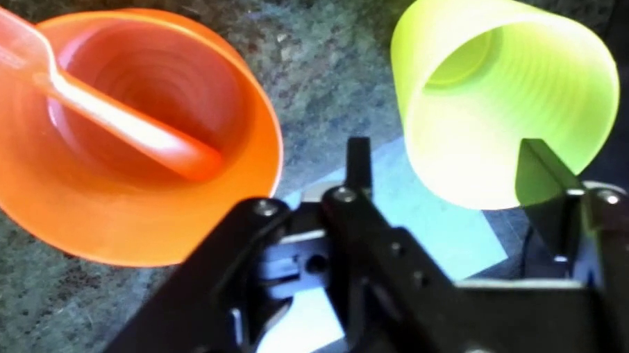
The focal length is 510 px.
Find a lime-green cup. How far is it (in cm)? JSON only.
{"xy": [505, 75], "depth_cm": 24.5}
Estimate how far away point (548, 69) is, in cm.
21.0
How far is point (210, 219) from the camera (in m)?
0.242
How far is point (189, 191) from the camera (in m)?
0.257
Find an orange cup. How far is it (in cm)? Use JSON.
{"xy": [80, 188], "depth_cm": 24.1}
